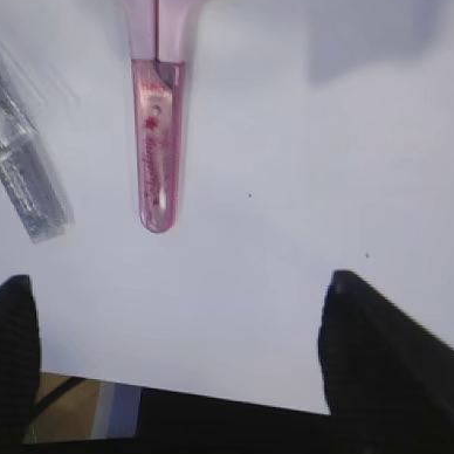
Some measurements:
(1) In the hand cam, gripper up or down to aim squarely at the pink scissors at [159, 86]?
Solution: up
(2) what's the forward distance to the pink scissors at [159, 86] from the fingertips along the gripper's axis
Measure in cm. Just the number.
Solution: 9.5
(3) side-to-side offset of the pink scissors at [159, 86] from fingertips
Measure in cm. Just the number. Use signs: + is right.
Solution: -0.4
